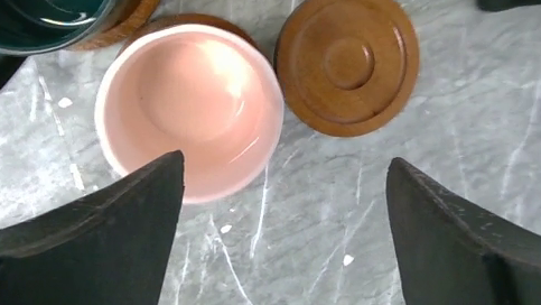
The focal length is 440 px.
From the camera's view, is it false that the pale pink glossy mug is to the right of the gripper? yes
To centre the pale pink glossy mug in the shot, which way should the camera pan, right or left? left
